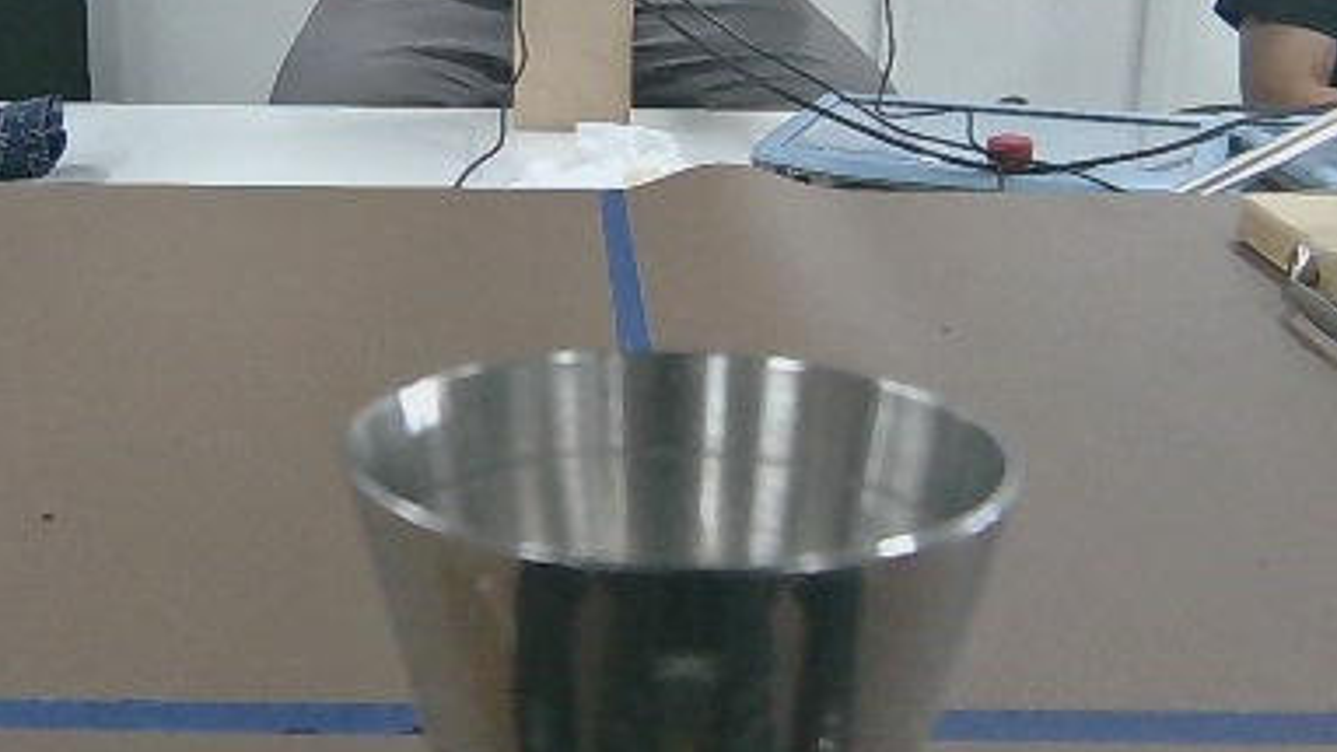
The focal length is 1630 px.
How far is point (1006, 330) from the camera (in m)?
0.521
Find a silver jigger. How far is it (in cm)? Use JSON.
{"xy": [684, 578], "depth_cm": 13.6}
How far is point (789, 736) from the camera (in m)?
0.141
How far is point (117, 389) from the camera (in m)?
0.467
